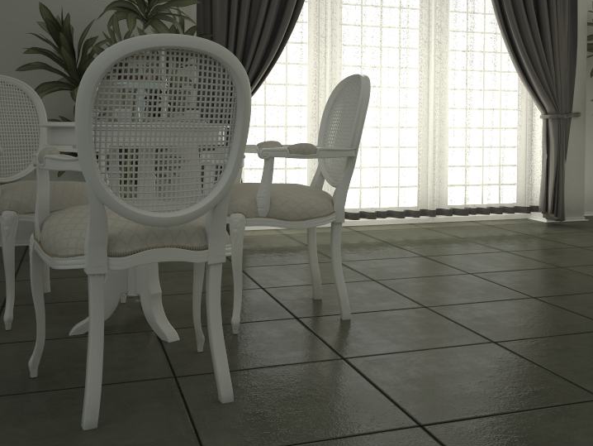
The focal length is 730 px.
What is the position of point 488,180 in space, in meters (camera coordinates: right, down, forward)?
(1.61, -0.35, 6.03)

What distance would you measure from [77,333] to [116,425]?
960 mm

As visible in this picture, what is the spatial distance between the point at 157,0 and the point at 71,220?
2719 mm

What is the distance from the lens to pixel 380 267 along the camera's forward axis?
14.1 feet

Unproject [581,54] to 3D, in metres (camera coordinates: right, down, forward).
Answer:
(2.55, -1.50, 6.27)

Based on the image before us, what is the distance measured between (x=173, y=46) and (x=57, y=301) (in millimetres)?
1982

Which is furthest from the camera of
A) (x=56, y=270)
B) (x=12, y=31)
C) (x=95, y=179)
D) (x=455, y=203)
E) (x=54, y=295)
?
(x=455, y=203)

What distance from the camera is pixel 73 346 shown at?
9.27 ft

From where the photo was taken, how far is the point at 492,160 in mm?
6124

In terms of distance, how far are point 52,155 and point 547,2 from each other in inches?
197

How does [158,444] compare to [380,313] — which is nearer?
[158,444]

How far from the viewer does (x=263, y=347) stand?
110 inches

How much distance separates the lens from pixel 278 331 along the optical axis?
299 centimetres

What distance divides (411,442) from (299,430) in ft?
1.00

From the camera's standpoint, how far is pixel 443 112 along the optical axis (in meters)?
5.94

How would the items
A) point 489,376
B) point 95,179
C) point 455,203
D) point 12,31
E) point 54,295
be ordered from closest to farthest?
point 95,179
point 489,376
point 54,295
point 12,31
point 455,203

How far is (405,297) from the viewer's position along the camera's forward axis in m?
3.56

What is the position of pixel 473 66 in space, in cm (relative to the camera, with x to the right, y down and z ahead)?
(147, -129, 588)

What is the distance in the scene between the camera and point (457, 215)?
6395 mm

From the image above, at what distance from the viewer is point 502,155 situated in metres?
6.04

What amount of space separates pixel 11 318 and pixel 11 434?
1.08 m

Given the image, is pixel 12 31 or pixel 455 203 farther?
pixel 455 203

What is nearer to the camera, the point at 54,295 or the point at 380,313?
the point at 380,313
